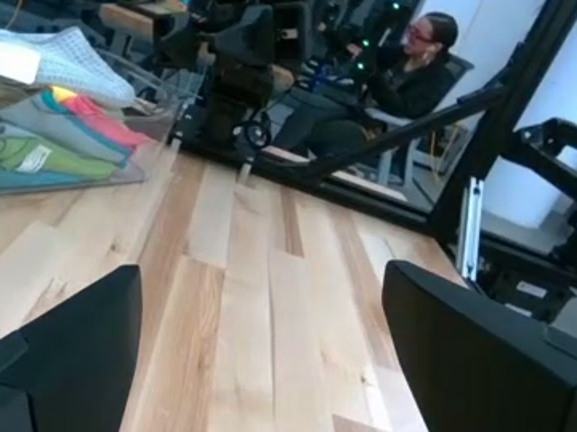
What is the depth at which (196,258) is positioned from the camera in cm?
48.4

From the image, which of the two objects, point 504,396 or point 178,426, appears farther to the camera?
point 178,426

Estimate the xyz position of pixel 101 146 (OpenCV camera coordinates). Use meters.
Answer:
(-0.186, -0.069, 0.496)

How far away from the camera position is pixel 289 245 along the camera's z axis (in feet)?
1.94

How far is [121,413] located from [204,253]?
413 millimetres

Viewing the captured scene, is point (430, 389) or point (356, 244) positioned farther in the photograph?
point (356, 244)

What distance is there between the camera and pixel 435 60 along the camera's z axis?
2.99 m

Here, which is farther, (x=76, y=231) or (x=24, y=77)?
(x=76, y=231)

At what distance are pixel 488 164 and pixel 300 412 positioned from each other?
55.7 cm

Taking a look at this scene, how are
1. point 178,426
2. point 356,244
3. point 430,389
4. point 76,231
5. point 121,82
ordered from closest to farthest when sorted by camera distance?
point 430,389
point 178,426
point 76,231
point 121,82
point 356,244

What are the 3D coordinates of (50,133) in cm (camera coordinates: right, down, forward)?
(-21.3, -7.4, 43.8)

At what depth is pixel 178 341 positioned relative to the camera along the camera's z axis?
36.9 centimetres

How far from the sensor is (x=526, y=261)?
2.762 feet

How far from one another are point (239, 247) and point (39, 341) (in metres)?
0.47

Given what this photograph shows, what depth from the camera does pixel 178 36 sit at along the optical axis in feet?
1.81

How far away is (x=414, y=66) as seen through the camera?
2986mm

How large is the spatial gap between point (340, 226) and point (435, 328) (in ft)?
2.04

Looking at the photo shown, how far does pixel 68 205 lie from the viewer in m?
0.47

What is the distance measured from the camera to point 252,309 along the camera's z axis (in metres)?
0.45

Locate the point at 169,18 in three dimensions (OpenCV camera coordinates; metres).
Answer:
(-0.138, -0.229, 0.578)

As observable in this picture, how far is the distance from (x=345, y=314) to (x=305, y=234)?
0.15m

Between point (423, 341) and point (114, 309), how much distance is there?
0.174 ft

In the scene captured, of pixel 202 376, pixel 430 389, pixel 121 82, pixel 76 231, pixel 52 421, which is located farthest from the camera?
pixel 121 82
